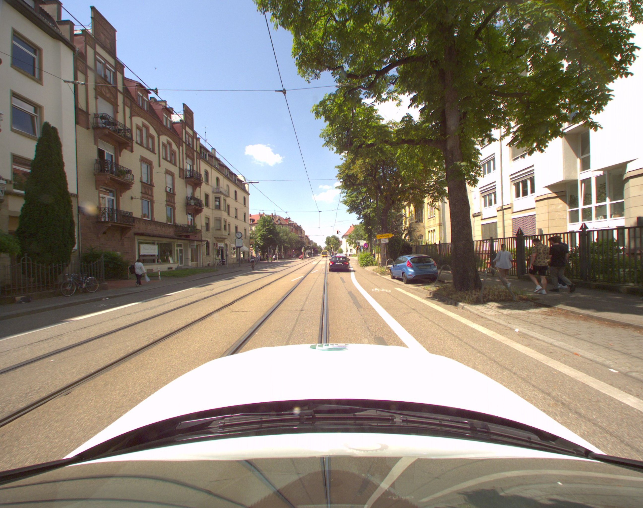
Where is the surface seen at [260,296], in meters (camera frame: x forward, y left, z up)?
(9.08, 2.46, -1.63)

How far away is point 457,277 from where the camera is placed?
8173mm

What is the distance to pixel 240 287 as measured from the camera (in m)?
11.9

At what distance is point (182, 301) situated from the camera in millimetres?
8287

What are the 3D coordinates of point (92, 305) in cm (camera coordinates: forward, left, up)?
(854, 828, -184)

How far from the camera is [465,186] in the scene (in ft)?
26.8

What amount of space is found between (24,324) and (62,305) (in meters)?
2.70

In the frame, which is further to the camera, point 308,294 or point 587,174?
point 587,174

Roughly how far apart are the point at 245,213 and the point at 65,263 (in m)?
42.7

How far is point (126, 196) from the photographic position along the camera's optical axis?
68.4 feet

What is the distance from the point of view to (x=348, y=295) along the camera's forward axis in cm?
880

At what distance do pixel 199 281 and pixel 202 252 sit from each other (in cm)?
1950

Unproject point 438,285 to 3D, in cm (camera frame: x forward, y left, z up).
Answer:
(955, -448, -131)

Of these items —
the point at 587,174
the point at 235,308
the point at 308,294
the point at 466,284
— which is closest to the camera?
the point at 235,308

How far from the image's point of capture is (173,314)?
6.55m

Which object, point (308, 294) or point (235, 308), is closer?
point (235, 308)

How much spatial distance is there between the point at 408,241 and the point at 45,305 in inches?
1349

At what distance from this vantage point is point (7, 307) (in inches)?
307

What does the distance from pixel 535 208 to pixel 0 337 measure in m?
25.1

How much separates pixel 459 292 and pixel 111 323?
32.1ft

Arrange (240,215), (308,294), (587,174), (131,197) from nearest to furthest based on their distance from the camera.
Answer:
(308,294) → (587,174) → (131,197) → (240,215)

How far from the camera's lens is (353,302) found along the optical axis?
295 inches

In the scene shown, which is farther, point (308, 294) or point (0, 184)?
point (0, 184)
